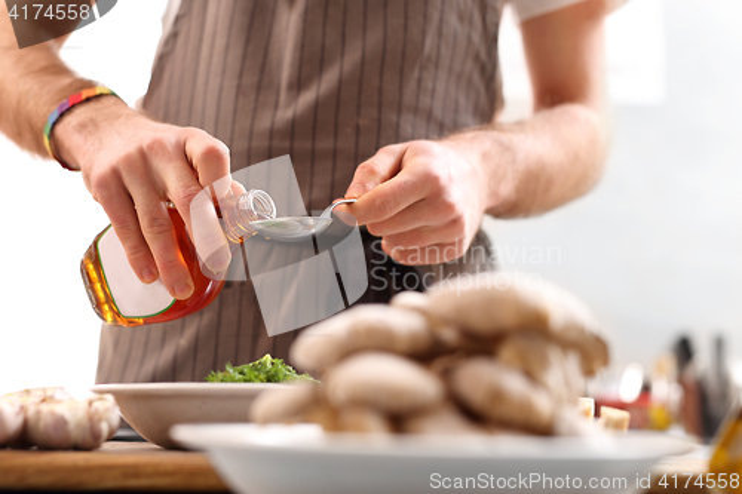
<question>Can you tell me whether the maple syrup bottle near <156, 297> or the white bowl near <181, 405> is closer to the camera? Answer in a sentence.</question>
<answer>The white bowl is in front.</answer>
<question>How long is the maple syrup bottle near <156, 297> in actual size? Tell me briefly.</question>
<answer>Around 0.179 meters, longest side.</answer>
<question>camera to the metal spoon near <297, 224> distance pls
Tell me briefly.</question>
<answer>About 0.803 meters.</answer>
